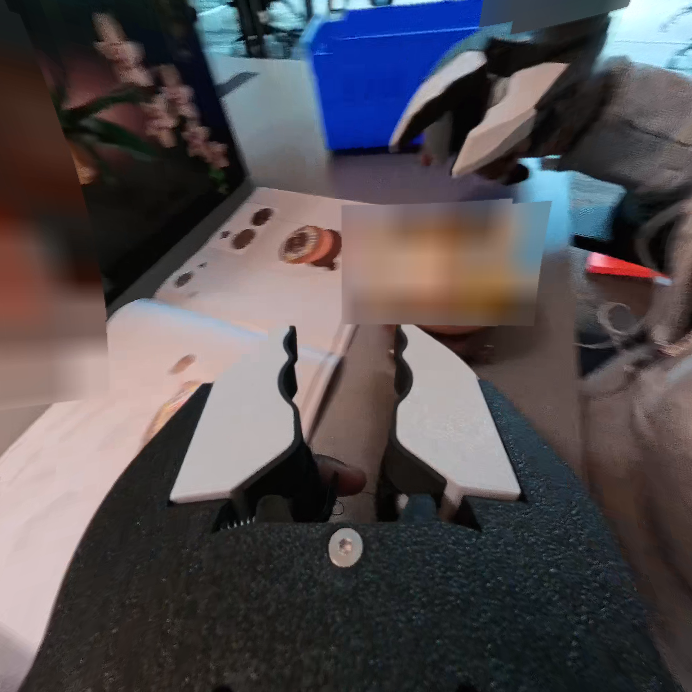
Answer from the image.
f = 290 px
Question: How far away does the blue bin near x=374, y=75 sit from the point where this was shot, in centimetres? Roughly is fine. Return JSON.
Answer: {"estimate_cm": 31}

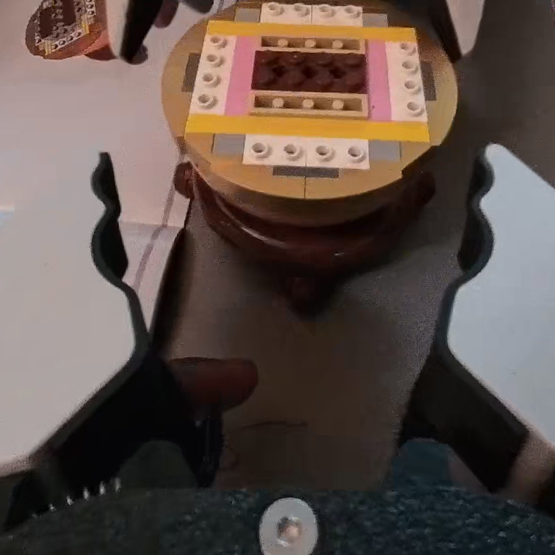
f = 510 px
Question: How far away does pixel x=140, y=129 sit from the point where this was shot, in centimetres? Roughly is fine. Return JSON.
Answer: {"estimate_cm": 21}

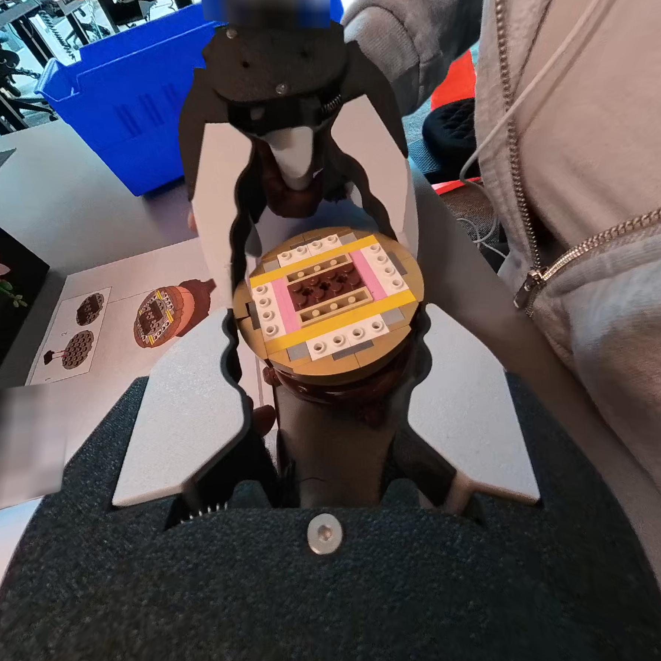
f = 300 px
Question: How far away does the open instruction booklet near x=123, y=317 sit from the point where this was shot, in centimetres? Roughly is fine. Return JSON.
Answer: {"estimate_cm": 23}

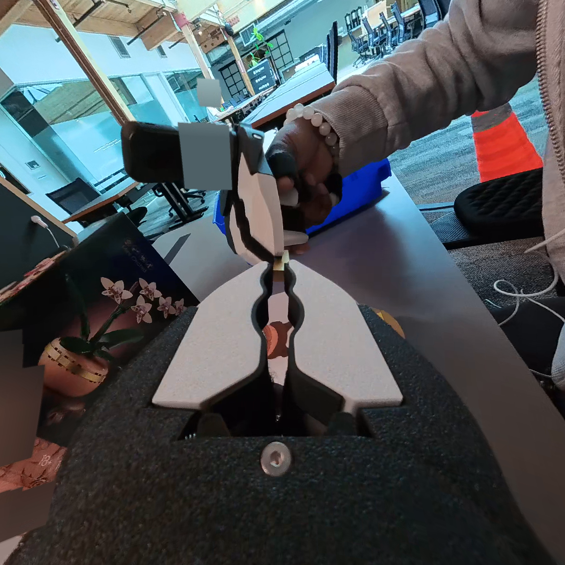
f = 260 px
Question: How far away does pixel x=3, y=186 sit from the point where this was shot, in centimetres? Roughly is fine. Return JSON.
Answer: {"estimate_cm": 34}

